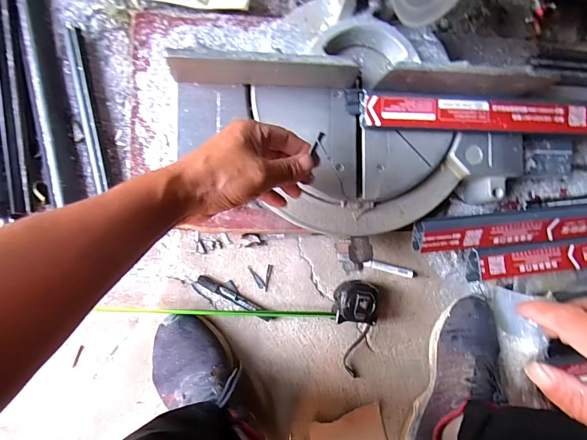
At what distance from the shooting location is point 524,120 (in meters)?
0.475

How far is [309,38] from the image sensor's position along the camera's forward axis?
46.3 centimetres

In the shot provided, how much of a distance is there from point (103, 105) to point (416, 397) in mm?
682

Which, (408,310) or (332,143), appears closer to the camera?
(332,143)

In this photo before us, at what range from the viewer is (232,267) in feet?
1.801

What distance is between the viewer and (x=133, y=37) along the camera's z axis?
514mm

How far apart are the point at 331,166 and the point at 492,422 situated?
1.257 ft

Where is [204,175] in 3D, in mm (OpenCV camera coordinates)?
(-72, -36, 285)

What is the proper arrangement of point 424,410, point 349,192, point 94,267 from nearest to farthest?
point 94,267 → point 349,192 → point 424,410

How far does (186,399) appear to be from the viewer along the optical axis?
47.5cm

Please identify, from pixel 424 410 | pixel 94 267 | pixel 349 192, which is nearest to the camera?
pixel 94 267

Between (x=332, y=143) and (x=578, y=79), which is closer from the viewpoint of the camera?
(x=332, y=143)

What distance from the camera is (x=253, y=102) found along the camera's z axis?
456 millimetres

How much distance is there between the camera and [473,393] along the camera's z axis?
1.647 ft

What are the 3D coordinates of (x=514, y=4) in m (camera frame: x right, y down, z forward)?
(0.376, -0.367, 0.598)

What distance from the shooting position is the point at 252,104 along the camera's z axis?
1.495 feet

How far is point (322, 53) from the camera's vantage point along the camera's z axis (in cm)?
44.0

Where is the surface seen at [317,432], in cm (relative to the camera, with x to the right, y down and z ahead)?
(3.9, 34.1, 56.3)

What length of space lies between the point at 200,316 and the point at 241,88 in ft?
1.089

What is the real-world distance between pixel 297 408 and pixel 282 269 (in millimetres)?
224

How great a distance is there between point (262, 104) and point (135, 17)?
247mm

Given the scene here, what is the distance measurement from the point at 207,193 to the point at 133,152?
28.0 cm

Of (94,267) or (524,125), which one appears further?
(524,125)
